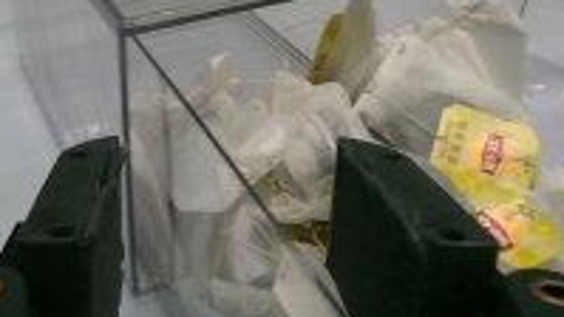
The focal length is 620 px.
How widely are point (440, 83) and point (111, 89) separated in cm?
11.8

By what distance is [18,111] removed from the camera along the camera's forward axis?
0.990 ft

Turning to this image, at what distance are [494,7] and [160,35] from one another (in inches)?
5.15

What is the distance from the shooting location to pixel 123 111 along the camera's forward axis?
17.1cm

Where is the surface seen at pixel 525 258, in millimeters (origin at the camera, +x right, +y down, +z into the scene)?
(66, 28, 186)

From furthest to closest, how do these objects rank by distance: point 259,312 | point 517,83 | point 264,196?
1. point 517,83
2. point 264,196
3. point 259,312

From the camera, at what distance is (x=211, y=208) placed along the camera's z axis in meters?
0.183

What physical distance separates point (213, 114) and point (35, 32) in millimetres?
114

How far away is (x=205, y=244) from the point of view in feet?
0.607

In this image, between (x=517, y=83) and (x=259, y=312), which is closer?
(x=259, y=312)

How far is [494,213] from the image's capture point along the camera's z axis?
0.194 m

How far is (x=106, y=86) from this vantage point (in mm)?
183

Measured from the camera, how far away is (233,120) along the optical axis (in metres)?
0.206

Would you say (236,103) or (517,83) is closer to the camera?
(236,103)

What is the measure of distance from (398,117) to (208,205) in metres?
0.078

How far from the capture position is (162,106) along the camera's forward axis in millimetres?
176

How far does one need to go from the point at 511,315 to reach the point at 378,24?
17.0 cm

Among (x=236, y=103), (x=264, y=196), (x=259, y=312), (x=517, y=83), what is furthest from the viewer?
(x=517, y=83)

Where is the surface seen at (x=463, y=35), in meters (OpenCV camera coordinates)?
(0.064, -0.045, 0.238)

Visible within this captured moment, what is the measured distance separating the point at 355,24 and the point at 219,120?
0.189ft

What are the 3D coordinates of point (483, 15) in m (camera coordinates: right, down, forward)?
(0.070, -0.052, 0.237)

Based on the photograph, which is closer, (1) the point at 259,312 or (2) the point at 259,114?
(1) the point at 259,312

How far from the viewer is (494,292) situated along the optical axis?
0.258ft
